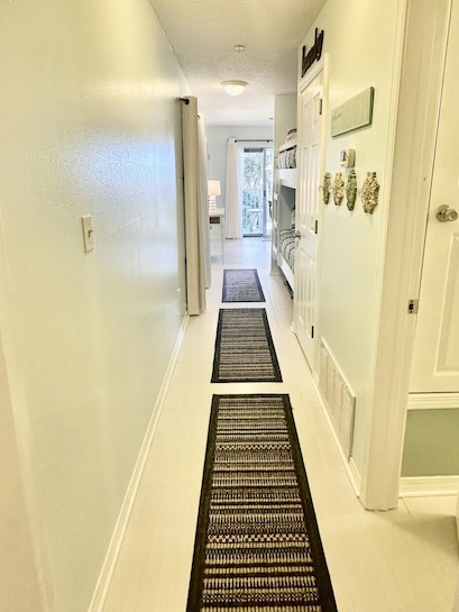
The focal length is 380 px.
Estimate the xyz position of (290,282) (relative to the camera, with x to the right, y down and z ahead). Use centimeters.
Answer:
(69, -29, 421)

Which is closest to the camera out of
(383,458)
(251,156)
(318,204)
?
(383,458)

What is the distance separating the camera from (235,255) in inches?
262

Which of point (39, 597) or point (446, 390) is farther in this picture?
point (446, 390)

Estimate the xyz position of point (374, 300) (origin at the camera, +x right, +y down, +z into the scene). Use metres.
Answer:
(0.59, -0.03, 1.51)

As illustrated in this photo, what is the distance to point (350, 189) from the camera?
5.69 ft

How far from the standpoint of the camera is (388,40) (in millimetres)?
1266

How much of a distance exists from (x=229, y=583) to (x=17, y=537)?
3.51 feet

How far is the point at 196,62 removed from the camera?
3258 millimetres

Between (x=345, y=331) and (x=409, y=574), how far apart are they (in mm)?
967

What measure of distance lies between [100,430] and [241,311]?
9.00 ft

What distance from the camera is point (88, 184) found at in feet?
4.06

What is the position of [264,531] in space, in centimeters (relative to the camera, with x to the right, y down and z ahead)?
(15, 91, 168)

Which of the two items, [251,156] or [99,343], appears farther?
[251,156]

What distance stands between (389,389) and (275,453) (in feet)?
2.67

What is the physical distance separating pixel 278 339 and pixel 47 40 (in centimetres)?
280

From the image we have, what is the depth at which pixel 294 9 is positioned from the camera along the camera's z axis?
2146mm

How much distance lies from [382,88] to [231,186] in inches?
256

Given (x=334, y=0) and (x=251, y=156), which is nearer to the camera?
(x=334, y=0)

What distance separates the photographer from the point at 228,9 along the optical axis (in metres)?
2.16

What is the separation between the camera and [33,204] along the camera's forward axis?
0.92 m

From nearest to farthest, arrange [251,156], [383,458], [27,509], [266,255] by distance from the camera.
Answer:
[27,509], [383,458], [266,255], [251,156]

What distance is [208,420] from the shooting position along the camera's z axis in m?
2.40
